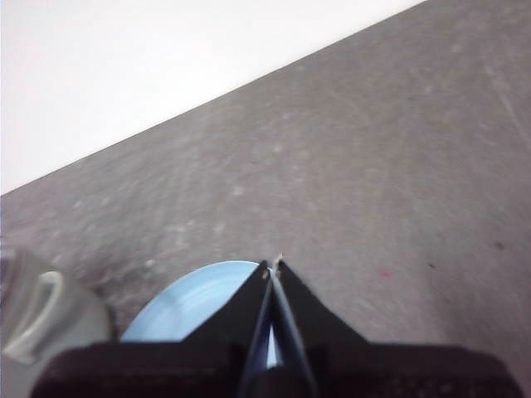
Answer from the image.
Say whether the arm needs to shift left or right to align with the handle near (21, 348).
a. right
b. left
b. left
how far till the fingertips are even with the handle
a. 164 millimetres
b. 36 millimetres
c. 60 millimetres
d. 99 millimetres
d. 99 millimetres
